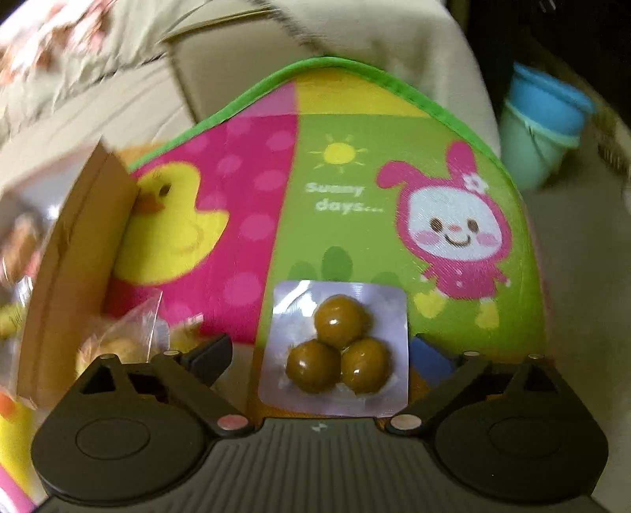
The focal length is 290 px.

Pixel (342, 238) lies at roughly 6 inches from the camera.
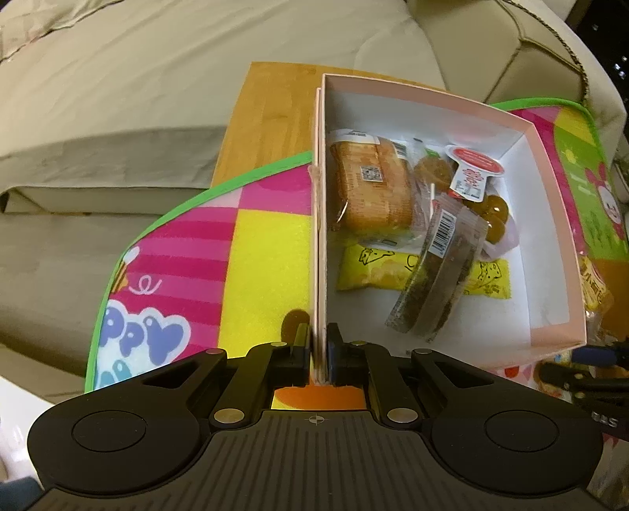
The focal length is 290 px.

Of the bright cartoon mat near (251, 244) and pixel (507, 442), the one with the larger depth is the bright cartoon mat near (251, 244).
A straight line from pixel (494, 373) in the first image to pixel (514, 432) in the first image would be 1 inch long.
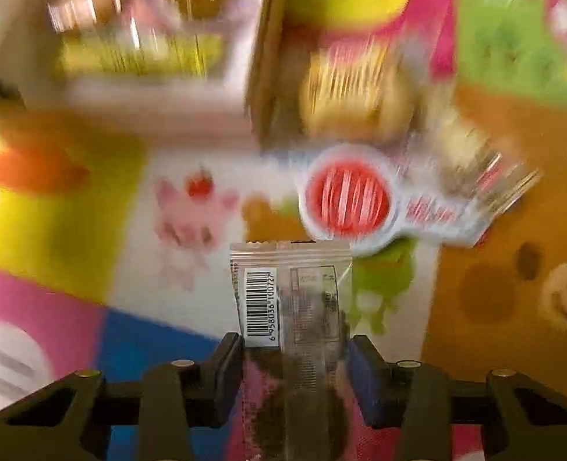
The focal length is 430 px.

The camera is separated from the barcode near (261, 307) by 5 inches.
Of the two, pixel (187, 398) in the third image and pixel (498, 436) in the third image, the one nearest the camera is pixel (498, 436) in the third image.
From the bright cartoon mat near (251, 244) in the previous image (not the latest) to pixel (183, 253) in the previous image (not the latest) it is 2 inches.
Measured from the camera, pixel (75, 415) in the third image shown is 3 inches away.
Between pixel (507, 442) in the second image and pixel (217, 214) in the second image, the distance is 9 inches.
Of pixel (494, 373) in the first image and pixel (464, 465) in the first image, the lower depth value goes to pixel (464, 465) in the first image.
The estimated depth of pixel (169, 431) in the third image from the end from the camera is 2 inches.
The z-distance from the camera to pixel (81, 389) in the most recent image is 3 inches.
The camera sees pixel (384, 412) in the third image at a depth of 3 inches.
